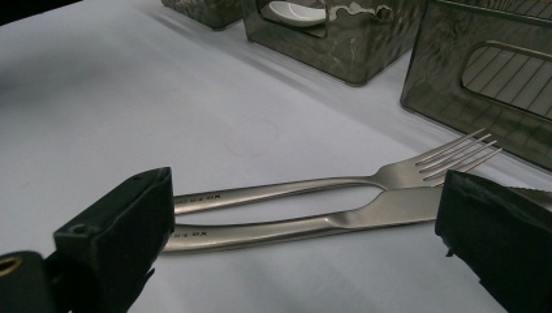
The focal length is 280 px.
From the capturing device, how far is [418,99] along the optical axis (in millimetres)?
194

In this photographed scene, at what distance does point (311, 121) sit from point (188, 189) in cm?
9.9

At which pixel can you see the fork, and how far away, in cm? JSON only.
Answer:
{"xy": [363, 180], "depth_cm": 16.8}

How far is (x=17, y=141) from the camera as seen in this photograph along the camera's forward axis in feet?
0.77

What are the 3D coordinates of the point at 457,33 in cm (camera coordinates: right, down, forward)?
(9.9, -6.7, 15.3)

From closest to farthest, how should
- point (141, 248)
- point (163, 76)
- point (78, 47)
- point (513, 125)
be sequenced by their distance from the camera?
point (141, 248) → point (513, 125) → point (163, 76) → point (78, 47)

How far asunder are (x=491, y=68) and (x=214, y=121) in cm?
22.6

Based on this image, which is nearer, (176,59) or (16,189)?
(16,189)

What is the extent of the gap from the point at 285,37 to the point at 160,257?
0.20 metres

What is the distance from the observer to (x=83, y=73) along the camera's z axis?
11.70 inches

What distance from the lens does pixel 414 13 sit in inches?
8.92

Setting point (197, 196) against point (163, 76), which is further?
point (163, 76)

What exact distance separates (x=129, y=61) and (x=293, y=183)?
0.24 metres

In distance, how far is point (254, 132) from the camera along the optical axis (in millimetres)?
209

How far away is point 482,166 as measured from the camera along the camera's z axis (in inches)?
6.59

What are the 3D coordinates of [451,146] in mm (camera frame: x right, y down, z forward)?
(111, -6, 179)

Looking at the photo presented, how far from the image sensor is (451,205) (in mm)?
76

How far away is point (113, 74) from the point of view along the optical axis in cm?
28.9
